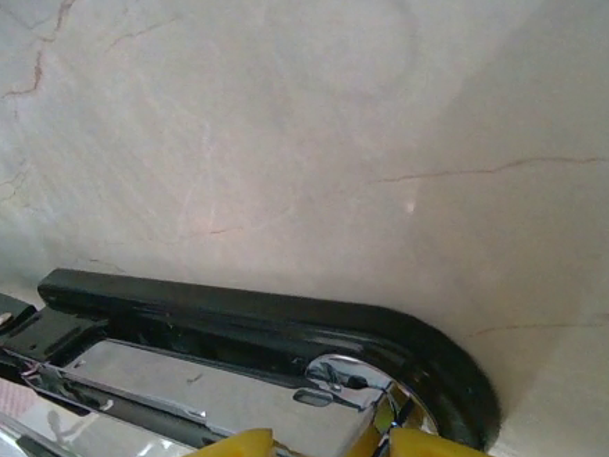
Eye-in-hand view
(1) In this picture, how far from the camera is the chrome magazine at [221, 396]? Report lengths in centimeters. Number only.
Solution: 10.7
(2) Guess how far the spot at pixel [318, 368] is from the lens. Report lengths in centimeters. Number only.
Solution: 9.9
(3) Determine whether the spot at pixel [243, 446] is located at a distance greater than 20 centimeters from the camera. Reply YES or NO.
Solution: NO.
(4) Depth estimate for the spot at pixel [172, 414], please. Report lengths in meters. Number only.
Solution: 0.114
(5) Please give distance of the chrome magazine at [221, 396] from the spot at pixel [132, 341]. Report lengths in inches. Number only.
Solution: 1.8
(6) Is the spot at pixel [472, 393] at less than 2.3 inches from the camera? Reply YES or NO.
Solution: NO.
